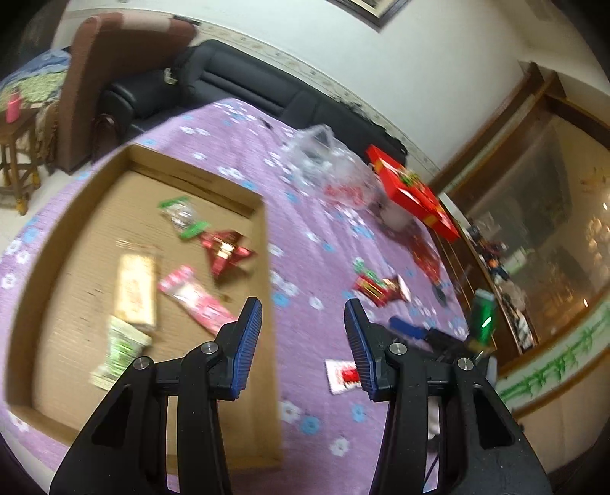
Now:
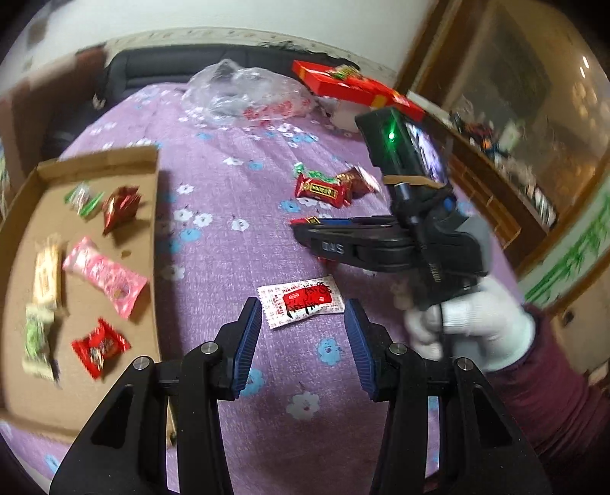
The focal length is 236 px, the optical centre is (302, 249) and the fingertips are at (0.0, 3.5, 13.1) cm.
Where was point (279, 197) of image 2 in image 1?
[343, 286]
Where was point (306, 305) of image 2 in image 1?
[355, 381]
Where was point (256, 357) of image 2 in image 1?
[317, 410]
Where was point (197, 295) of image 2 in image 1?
[282, 354]
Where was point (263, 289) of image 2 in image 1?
[329, 363]
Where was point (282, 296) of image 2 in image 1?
[341, 371]
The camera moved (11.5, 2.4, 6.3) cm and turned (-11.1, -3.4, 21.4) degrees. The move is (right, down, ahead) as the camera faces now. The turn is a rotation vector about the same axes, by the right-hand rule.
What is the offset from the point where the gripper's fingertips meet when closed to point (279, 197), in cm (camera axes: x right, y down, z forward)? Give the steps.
Match in image 1: (343, 286)
Lens distortion: small
Without the rotation = (343, 286) rotated by (11.1, 3.4, -21.4) degrees = (359, 221)
Shift in x = 359 − 279 = 80 px
Pixels from centre = 359 − 302 = 57 px
Depth = (focal length × move right − pixels from centre × move ahead) ÷ shift = (236 × 11.5 − 57 × 6.3) ÷ 80 = (2714 − 359.1) ÷ 80 = 2354.9 ÷ 80 = 29.4 cm
Right of the camera ≈ -2.9 cm
Down from the camera ≈ -6.7 cm
From the fingertips = (right, down, depth) − fingertips = (-2.9, -6.7, 29.4) − (0.0, 3.5, 13.1) = (-2.9, -10.2, 16.3) cm
Between the fingers? no
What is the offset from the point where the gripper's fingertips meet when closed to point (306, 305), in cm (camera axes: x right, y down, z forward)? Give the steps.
Match in image 1: (355, 381)
Lens distortion: too large to triangulate
Estimated depth ≈ 19.5 cm
Right of the camera ≈ 0.4 cm
Down from the camera ≈ 4.8 cm
From the fingertips = (right, down, depth) − fingertips = (0.4, 4.8, 19.5) − (0.0, 3.5, 13.1) = (0.4, 1.3, 6.4) cm
Between the fingers? no
